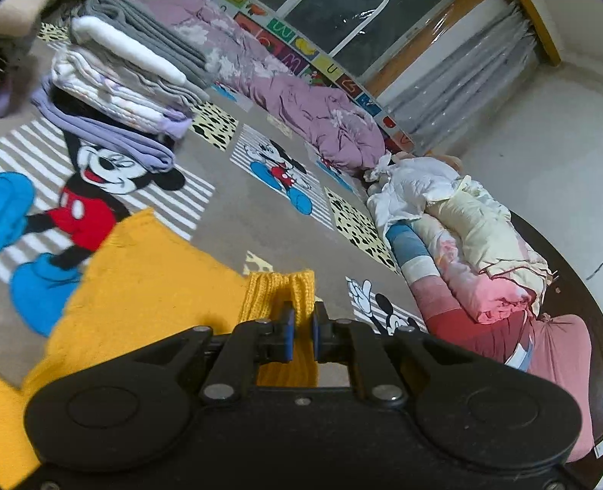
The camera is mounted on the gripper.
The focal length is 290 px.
Euclidean the point at 387,447–the point at 188,10 (mm) ... 1596
camera depth of the point at 454,235 (mm) ... 821
camera-nearest of the point at 333,67 and the point at 436,210 ... point at 436,210
